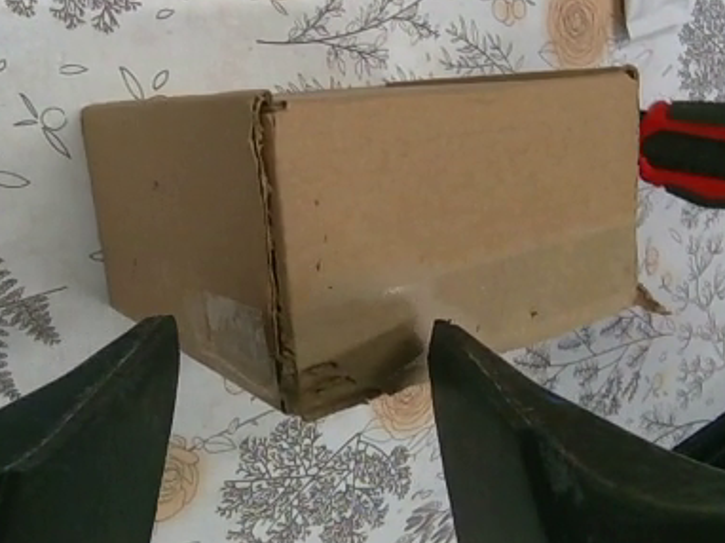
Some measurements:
How far away is the box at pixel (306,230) from the hand's fingertips (m)?

0.025

